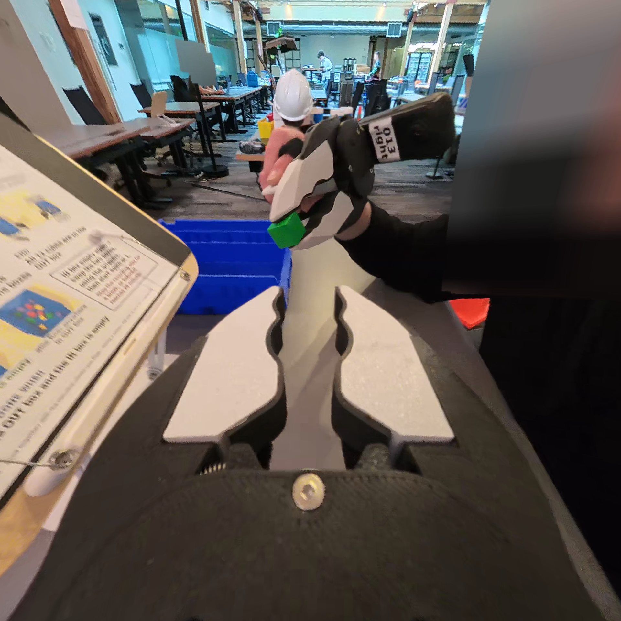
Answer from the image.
* **more distant: the spot at pixel [42, 94] or the spot at pixel [370, 198]:** spot at pixel [42, 94]
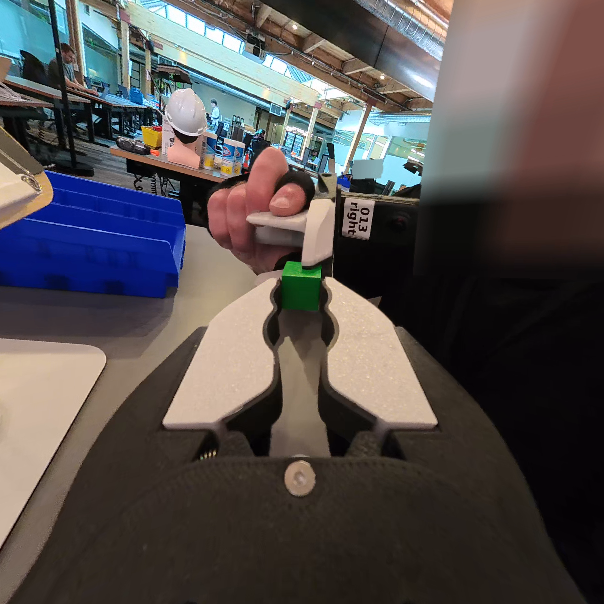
* **more distant: the spot at pixel [373, 319] or the spot at pixel [100, 1]:** spot at pixel [100, 1]
